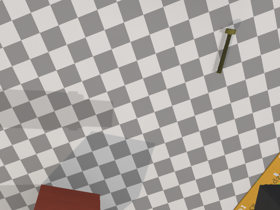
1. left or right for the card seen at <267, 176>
right
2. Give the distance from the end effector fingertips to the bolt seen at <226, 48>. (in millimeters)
116
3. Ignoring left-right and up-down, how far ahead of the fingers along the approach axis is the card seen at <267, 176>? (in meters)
0.086
